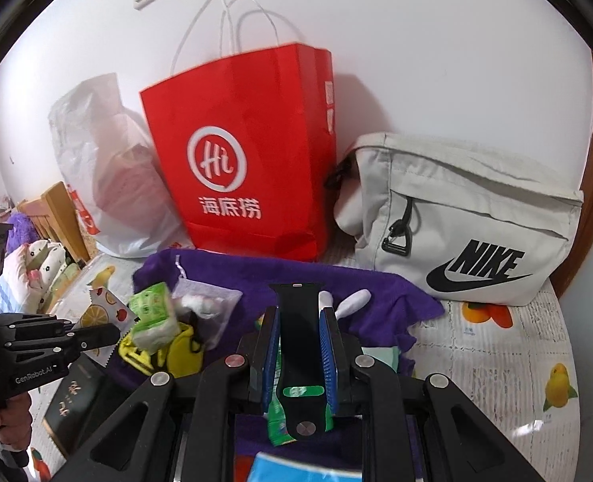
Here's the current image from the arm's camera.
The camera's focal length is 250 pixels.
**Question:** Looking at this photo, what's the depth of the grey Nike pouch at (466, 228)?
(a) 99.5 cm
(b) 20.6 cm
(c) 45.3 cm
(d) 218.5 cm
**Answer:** (b) 20.6 cm

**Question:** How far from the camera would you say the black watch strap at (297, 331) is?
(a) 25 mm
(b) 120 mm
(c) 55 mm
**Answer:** (b) 120 mm

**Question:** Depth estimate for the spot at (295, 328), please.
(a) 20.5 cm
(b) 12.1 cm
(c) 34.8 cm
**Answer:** (b) 12.1 cm

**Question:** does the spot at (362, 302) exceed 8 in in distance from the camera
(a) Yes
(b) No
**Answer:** (a) Yes

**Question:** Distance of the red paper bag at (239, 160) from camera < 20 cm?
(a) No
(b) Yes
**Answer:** (a) No

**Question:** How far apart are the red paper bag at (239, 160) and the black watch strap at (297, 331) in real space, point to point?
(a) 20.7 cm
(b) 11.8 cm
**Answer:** (a) 20.7 cm

